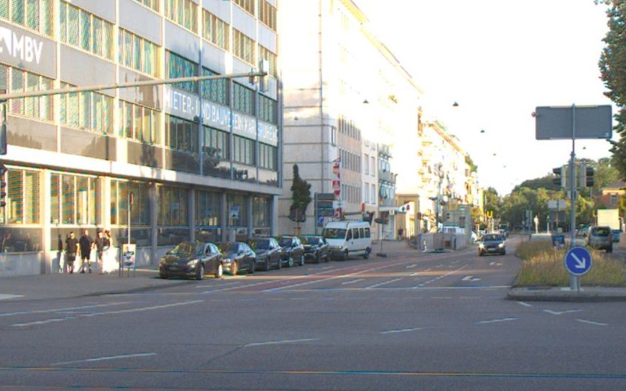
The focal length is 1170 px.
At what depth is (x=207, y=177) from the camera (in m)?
68.8

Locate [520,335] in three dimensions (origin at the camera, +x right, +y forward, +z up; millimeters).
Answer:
(2933, 16441, -1886)

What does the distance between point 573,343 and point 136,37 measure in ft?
151

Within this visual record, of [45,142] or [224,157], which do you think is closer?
[45,142]

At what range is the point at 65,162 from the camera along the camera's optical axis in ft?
160

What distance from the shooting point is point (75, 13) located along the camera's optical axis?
50.9m

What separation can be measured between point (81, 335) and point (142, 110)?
42696 mm

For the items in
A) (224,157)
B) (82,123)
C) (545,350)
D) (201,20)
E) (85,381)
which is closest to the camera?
(85,381)

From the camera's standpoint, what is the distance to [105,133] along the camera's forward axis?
177ft

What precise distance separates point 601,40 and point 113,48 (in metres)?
31.9

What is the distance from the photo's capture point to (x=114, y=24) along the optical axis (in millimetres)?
55368

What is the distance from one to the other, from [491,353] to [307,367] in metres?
2.48

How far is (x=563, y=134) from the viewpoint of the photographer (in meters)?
31.1

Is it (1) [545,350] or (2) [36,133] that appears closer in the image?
(1) [545,350]

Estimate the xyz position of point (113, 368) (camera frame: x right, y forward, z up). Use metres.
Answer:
(-2.23, 13.08, -1.85)

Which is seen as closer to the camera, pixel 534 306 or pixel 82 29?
pixel 534 306

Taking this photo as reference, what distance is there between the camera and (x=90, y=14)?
52.4m

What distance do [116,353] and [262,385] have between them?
3.50 meters

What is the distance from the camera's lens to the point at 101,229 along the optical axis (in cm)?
5035

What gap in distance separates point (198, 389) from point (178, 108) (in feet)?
176

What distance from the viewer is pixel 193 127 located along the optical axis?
2648 inches

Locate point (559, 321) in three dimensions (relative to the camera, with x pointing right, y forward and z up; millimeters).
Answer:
(4112, 19442, -2012)

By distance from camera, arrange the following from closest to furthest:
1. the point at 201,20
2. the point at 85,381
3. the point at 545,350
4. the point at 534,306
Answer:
the point at 85,381 < the point at 545,350 < the point at 534,306 < the point at 201,20
